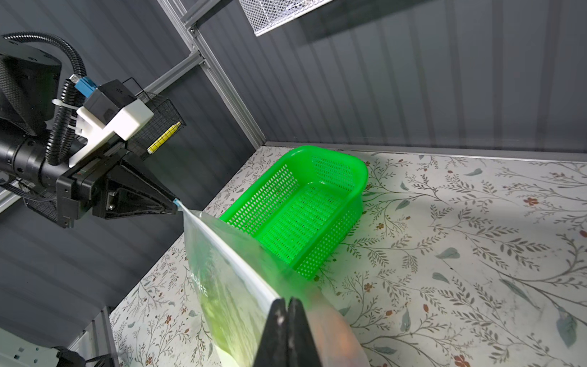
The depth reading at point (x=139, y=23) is 27.1 inches.
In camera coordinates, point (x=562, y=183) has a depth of 14.6 inches.
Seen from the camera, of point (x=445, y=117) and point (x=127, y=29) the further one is point (x=127, y=29).
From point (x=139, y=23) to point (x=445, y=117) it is 33.4 inches.
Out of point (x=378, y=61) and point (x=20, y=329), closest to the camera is point (x=378, y=61).
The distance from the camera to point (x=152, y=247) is 31.6 inches.
